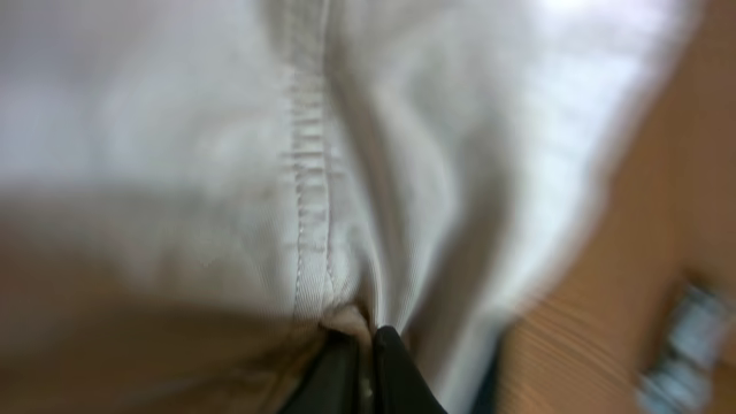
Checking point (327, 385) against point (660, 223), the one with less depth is point (327, 385).
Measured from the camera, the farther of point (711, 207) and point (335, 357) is point (711, 207).
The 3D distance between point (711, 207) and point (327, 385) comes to 70.1 centimeters.
